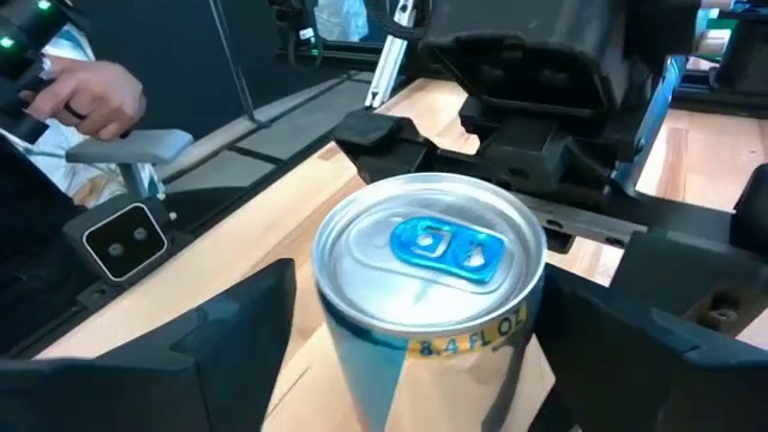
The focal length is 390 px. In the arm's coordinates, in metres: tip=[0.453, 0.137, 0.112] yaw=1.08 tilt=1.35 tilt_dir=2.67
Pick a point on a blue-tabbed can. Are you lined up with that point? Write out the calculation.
Blue-tabbed can: pixel (430, 246)
Spot straight below the gripper: (419, 283)
Error right in the picture ≈ 0.003 m
Error up in the picture ≈ -0.001 m
Picture right, in the arm's axes = (cos(yaw), sin(yaw)) = (cos(1.08), sin(1.08)) = (0.471, 0.882)
Picture up, in the arm's axes = (-sin(yaw), cos(yaw)) = (-0.882, 0.471)
Move = error right * picture right + error up * picture up = 0.003 * (0.471, 0.882) + (-0.001) * (-0.882, 0.471) = (0.002, 0.002) m
Goal = tip + move = (0.453, 0.137) + (0.002, 0.002) = (0.455, 0.139) m
Distance to move = sqrt(0.002^2 + 0.002^2) = 0.003 m
Lined up (within 0.02 m)? 0.003 < 0.02, so yes
